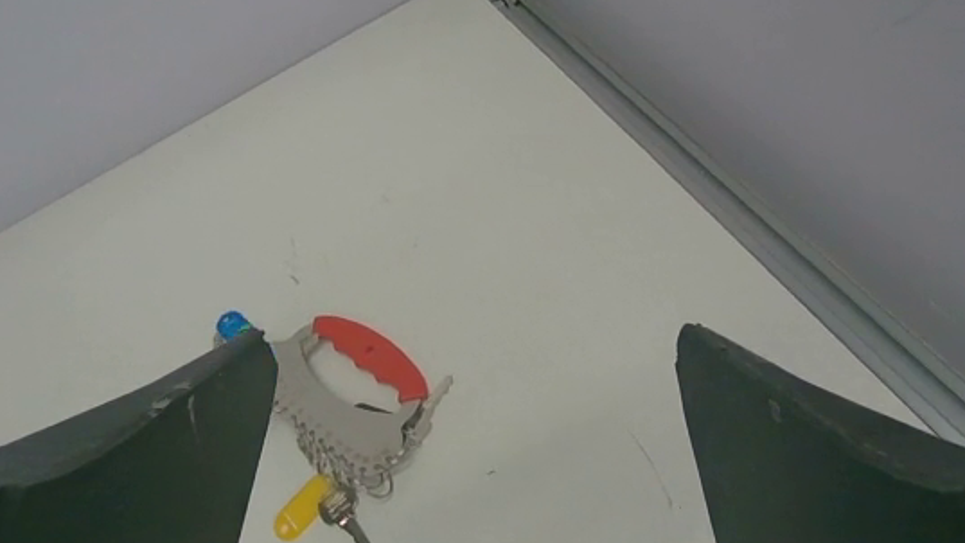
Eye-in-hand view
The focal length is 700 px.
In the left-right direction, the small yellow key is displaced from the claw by 114mm to the left.
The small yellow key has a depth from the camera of 449mm.
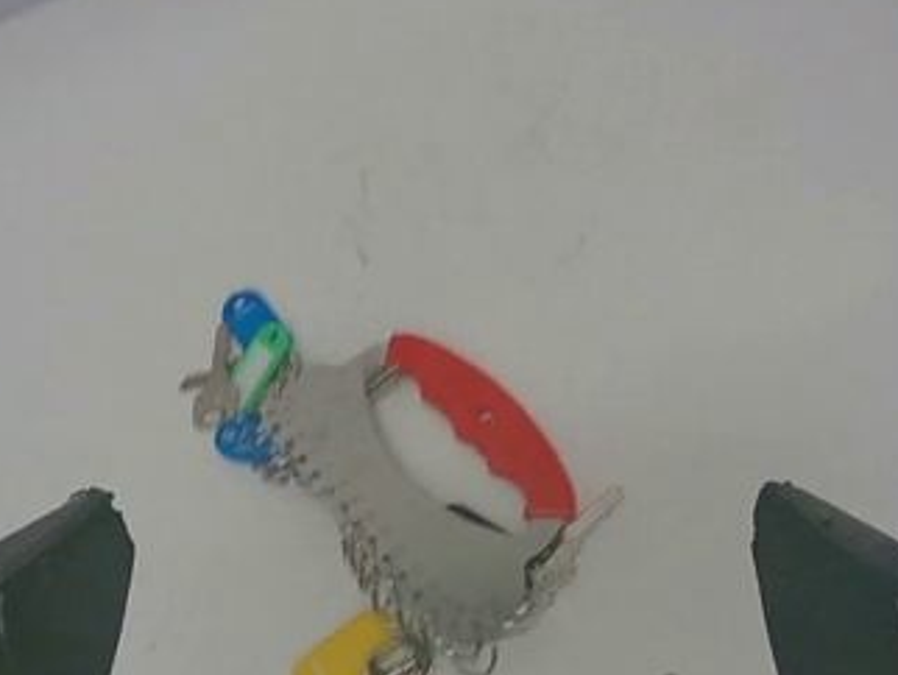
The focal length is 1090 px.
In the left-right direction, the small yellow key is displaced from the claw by 45mm to the left.
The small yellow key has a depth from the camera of 423mm.
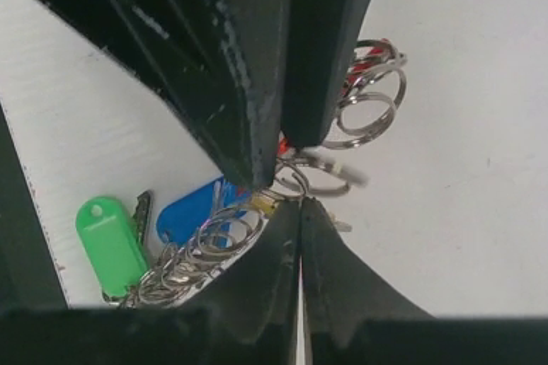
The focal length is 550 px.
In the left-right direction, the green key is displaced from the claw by 88mm to the left.
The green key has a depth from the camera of 249mm.
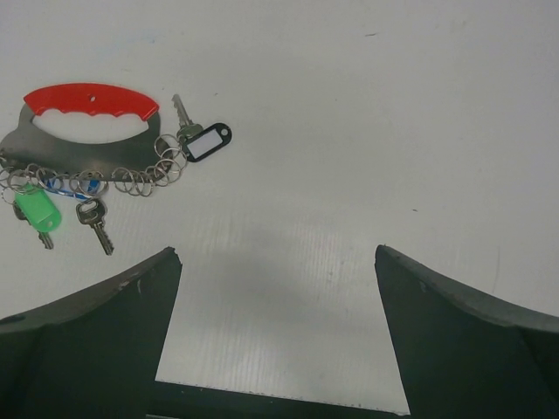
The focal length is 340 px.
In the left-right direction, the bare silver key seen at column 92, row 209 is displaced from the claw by 164mm to the left.
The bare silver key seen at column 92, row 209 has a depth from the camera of 296mm.
